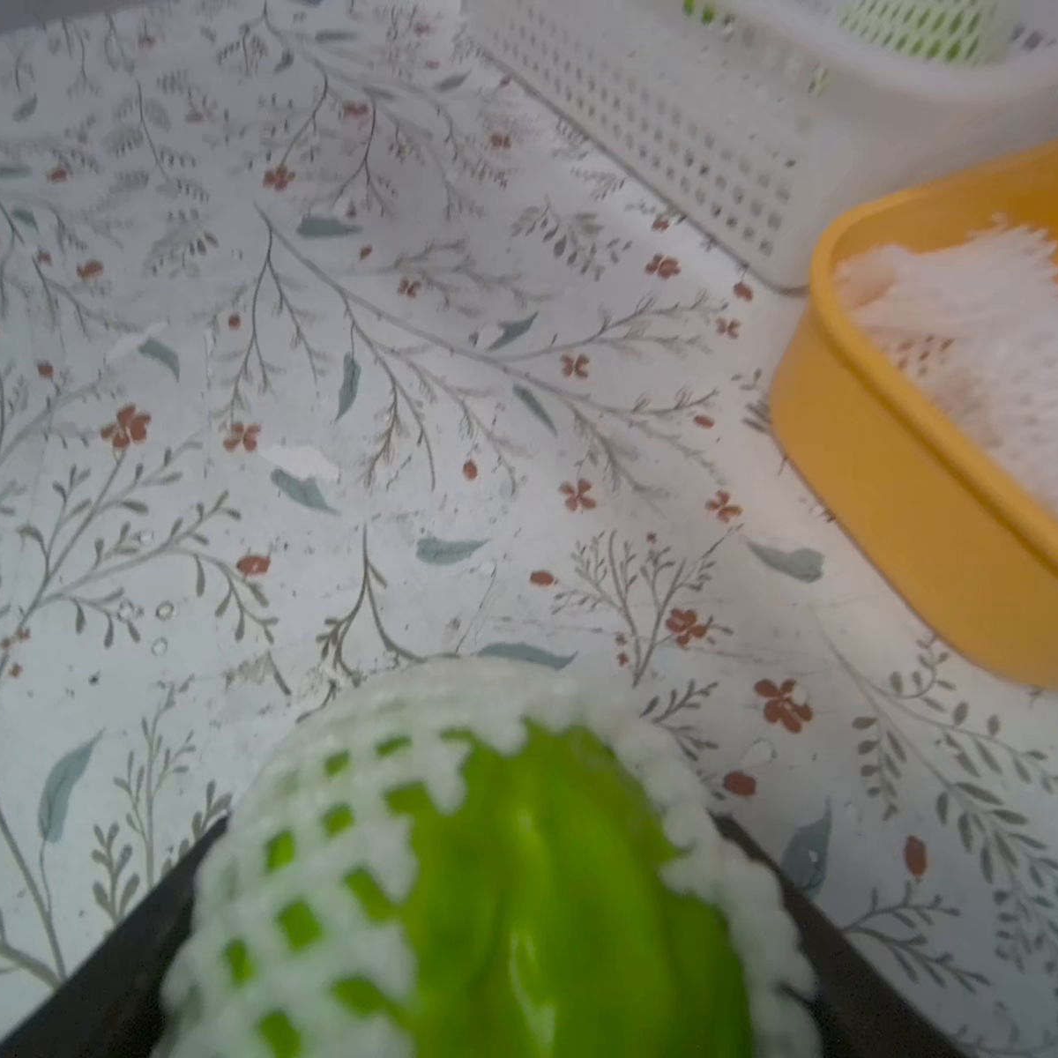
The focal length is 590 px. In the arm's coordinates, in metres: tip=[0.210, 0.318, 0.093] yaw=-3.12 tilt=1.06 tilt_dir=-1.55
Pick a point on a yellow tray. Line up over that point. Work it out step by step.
Yellow tray: pixel (1004, 582)
Where the gripper would land: (475, 894)
Offset right in the picture: about 0.143 m
Offset up in the picture: about 0.068 m
Picture right, in the arm's axes = (cos(yaw), sin(yaw)) = (cos(-3.12), sin(-3.12)) = (-1.000, -0.022)
Picture up, in the arm's axes = (-sin(yaw), cos(yaw)) = (0.022, -1.000)
Move = offset right * picture right + offset up * picture up = 0.143 * (-1.000, -0.022) + 0.068 * (0.022, -1.000) = (-0.142, -0.071) m
Target = tip + move = (0.210, 0.318) + (-0.142, -0.071) = (0.068, 0.247) m
Distance to move = sqrt((-0.142)^2 + (-0.071)^2) = 0.159 m
Lined up before moving (within 0.02 m)? 0.159 >= 0.02, so no
